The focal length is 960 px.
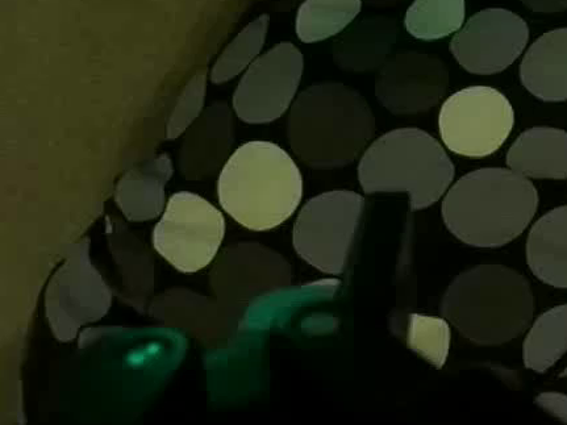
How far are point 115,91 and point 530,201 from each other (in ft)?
2.896

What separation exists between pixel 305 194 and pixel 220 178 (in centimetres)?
5.6

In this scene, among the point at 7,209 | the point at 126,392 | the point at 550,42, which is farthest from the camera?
the point at 7,209

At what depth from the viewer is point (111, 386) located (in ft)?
0.358

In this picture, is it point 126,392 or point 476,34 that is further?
point 476,34

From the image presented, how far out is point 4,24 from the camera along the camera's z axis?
133.0cm

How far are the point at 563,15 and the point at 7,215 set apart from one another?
1050 mm

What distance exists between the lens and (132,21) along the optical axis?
130.2 cm

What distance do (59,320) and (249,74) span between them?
0.261 meters

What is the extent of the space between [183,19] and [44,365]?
24.75 inches

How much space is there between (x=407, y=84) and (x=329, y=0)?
80 mm

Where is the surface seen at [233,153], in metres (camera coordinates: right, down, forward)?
(-0.028, -0.036, 0.593)

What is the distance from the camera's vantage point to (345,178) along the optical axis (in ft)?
1.857

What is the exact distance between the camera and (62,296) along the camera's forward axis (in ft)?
2.483

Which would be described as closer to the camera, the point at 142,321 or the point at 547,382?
the point at 547,382

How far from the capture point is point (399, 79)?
53.8cm

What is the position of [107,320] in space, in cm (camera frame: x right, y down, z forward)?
(-11.7, 7.3, 71.5)

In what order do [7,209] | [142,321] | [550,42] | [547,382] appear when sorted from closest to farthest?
[550,42] < [547,382] < [142,321] < [7,209]

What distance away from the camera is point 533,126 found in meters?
0.524

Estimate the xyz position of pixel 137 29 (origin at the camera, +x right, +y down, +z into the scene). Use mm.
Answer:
(-184, -239, 1305)

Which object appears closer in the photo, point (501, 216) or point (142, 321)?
point (501, 216)

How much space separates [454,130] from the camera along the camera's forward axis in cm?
53.6

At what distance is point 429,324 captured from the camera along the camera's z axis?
1.886 ft
